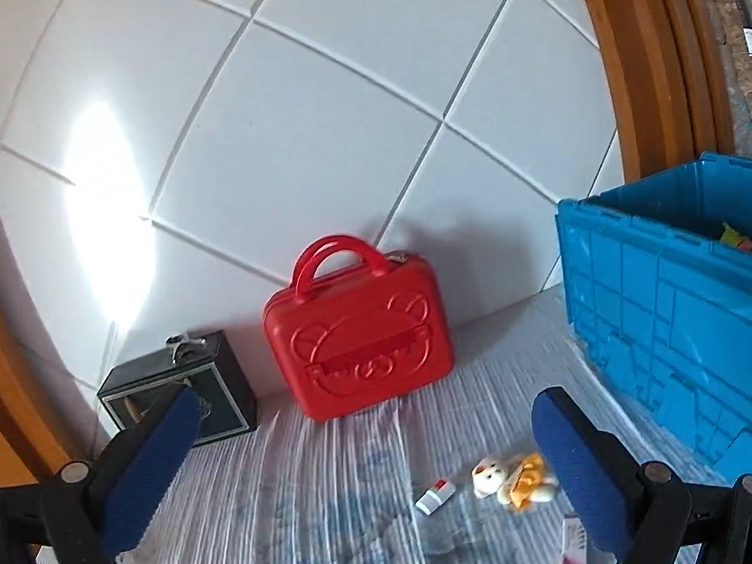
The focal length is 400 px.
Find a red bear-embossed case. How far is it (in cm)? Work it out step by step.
Position in the image: (357, 340)
Endpoints: (271, 350), (438, 288)
Size in the image = sqrt((438 - 271)^2 + (350 - 288)^2) = 178 px
Physical size ≈ 28.4 cm
Distance = focal length * physical size / size in the image = 400 * 28.4 / 178 = 63.8 cm
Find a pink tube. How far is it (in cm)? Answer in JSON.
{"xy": [573, 557], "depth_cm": 30.2}
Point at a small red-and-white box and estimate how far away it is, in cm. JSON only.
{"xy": [434, 497], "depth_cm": 45.0}
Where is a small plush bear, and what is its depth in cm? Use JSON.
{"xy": [514, 479], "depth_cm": 42.7}
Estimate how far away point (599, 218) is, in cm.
41.4
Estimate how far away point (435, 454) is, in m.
0.54
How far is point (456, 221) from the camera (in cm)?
79.5
